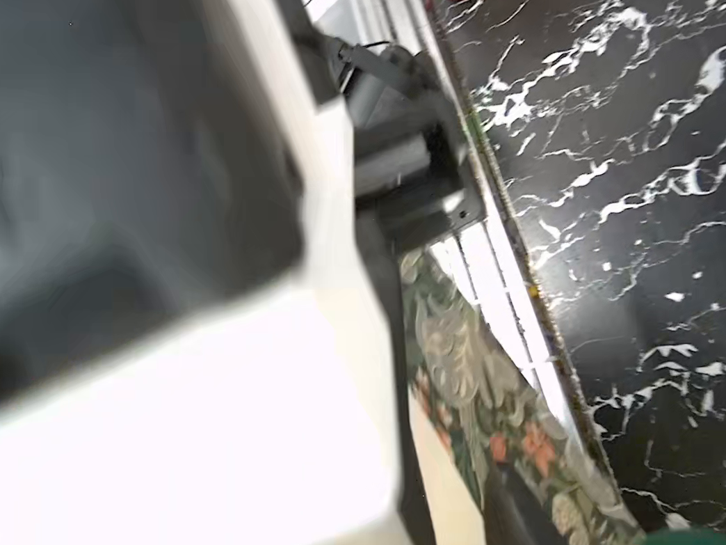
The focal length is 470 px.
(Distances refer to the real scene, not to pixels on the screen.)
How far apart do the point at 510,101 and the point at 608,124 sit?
0.095 metres

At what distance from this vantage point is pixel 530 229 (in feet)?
1.334

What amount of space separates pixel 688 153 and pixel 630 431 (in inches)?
7.74

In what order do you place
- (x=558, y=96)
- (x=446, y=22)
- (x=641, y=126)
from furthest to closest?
1. (x=446, y=22)
2. (x=558, y=96)
3. (x=641, y=126)

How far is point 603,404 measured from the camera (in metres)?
0.356

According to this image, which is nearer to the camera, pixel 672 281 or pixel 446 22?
pixel 672 281

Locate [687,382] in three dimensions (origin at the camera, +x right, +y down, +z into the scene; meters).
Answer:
(0.226, 0.070, 0.323)

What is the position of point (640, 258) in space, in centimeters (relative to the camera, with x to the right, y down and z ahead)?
(21.2, -1.1, 34.7)

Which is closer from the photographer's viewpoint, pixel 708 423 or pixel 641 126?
pixel 708 423

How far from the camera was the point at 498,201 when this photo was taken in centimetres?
42.9

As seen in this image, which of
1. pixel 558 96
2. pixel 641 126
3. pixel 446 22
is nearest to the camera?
pixel 641 126

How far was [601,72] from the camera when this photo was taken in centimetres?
37.9

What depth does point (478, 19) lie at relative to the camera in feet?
1.524

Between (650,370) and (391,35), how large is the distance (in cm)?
42.9

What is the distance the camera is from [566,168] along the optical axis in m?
0.391

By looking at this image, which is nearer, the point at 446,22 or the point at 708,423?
the point at 708,423

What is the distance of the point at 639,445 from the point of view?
1.111ft

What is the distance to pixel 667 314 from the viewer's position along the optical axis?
334 mm

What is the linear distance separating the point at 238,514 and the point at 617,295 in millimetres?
381

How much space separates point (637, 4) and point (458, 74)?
17.1 cm

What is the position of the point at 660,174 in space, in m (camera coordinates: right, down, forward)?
(0.229, -0.071, 0.343)

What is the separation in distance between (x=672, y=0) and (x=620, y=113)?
92 mm

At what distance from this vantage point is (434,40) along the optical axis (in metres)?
0.501
